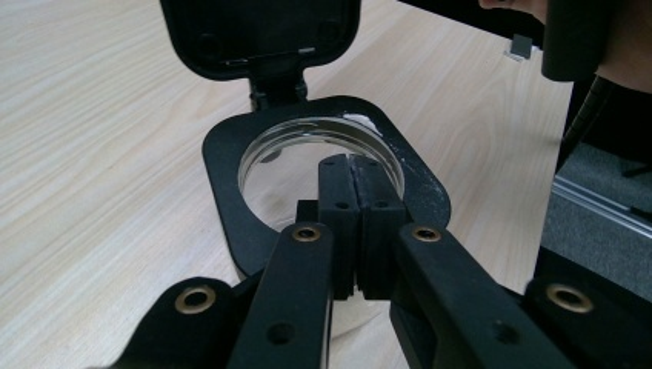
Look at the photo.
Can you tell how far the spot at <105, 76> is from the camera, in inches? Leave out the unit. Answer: 10.5
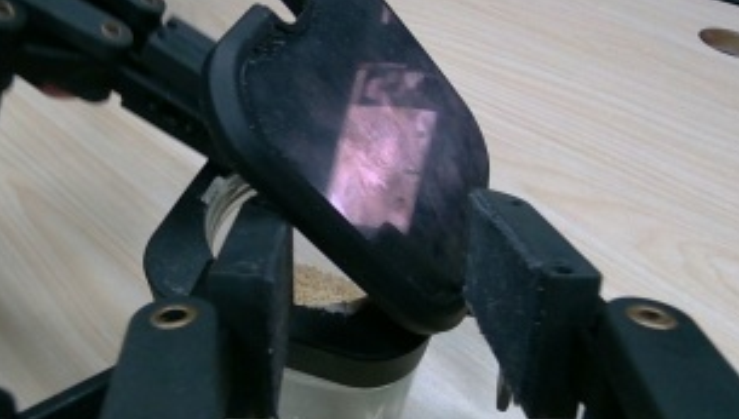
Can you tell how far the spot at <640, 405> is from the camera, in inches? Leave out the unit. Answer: 2.3
